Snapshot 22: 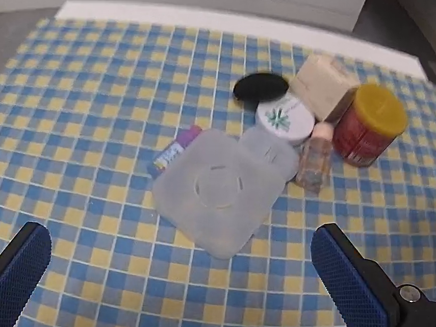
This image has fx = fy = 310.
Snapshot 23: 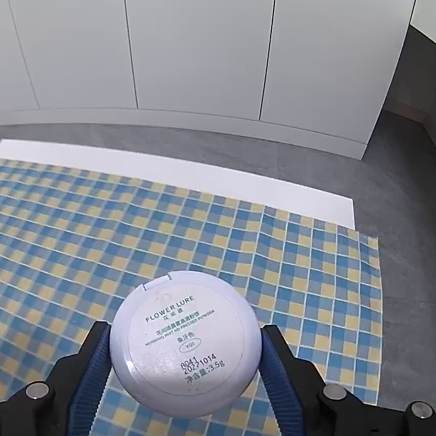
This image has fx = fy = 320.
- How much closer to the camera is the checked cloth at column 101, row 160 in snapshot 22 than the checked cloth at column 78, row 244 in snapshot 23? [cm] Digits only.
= 5.8
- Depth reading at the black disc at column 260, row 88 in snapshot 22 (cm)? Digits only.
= 29.4
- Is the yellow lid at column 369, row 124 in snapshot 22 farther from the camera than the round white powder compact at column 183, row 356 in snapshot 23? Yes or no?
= Yes
